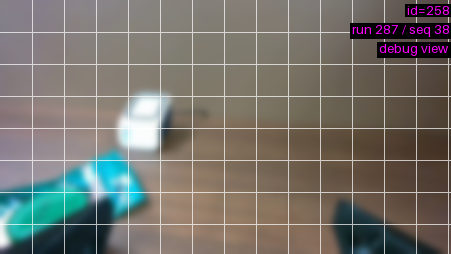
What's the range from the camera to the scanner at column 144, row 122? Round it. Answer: About 18 inches.
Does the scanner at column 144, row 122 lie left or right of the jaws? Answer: Left.
